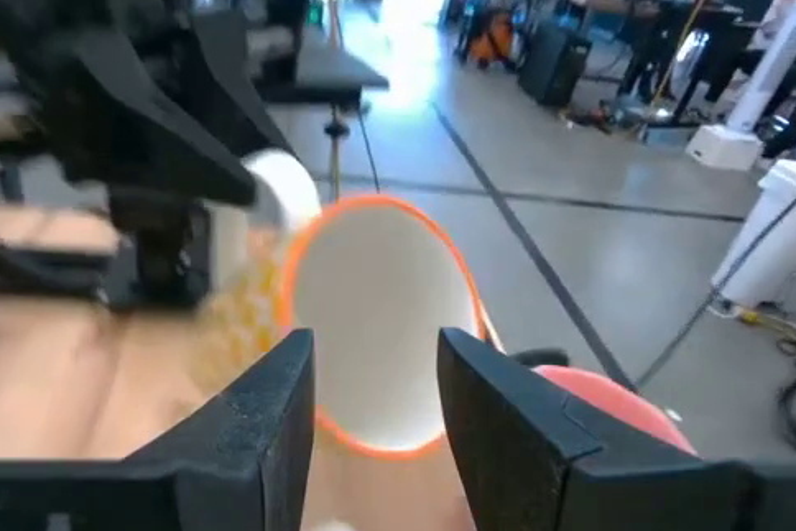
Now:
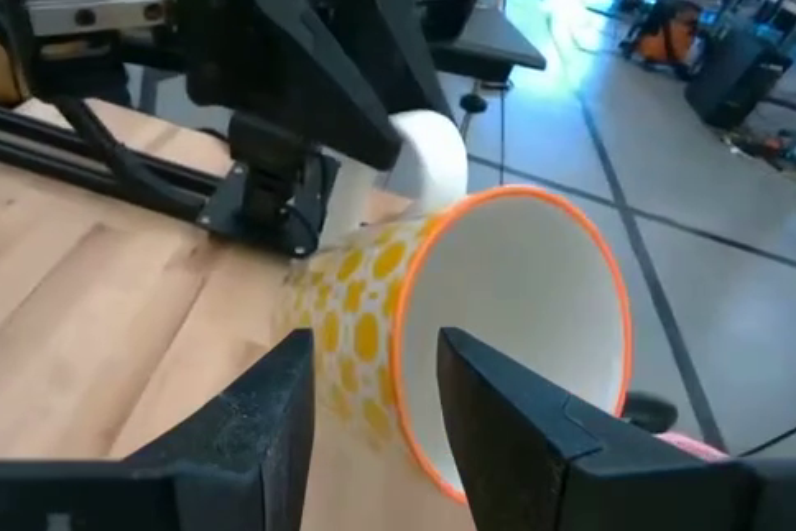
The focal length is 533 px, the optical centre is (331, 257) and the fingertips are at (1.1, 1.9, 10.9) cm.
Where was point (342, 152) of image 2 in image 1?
[218, 200]
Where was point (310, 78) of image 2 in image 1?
[167, 143]
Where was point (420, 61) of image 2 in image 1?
[255, 110]
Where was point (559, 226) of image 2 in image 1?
[399, 223]
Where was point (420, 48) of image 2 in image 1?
[253, 100]
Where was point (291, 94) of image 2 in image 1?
[155, 160]
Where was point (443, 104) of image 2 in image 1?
[282, 141]
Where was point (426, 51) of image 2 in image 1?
[260, 101]
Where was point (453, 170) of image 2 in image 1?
[301, 194]
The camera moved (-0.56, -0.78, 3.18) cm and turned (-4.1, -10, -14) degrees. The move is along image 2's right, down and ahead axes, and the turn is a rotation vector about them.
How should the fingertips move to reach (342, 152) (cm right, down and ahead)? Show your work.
Same point in image 1: (218, 200)
Lens distortion: small
With the camera's turn undone = (218, 200) rotated by (4.1, 10, 14) degrees = (333, 148)
Parallax in x = 333 − 342 = -9 px, too small to triangulate
Depth ≈ 16.2 cm
Right of the camera = (x − centre x) × depth / focal length = (342 − 331) × 16.2 / 533 = 0.3 cm
Down from the camera = (y − centre y) × depth / focal length = (152 − 257) × 16.2 / 533 = -3.2 cm
From the fingertips = (right, down, depth) − fingertips = (0.3, -3.2, 16.2) − (1.1, 1.9, 10.9) = (-0.8, -5.1, 5.3) cm
Between the fingers? no
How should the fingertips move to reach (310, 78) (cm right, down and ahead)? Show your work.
Same point in image 1: (167, 143)
Lens distortion: small
With the camera's turn undone = (167, 143) rotated by (4.1, 10, 14) degrees = (298, 82)
Parallax in x = 298 − 310 = -12 px
Pixels from centre = 298 − 331 = -33 px
Depth = (focal length × move right − pixels from centre × move ahead) / parallax = (533 × (-0.56) − (-33) × 3.18) / (-12) = (-298.48 − (-104.94)) / (-12) = -193.54 / (-12) = 16.1 cm
Right of the camera = (x − centre x) × depth / focal length = (310 − 331) × 16.1 / 533 = -0.6 cm
Down from the camera = (y − centre y) × depth / focal length = (78 − 257) × 16.1 / 533 = -5.4 cm
From the fingertips = (right, down, depth) − fingertips = (-0.6, -5.4, 16.1) − (1.1, 1.9, 10.9) = (-1.7, -7.3, 5.2) cm
Between the fingers? no
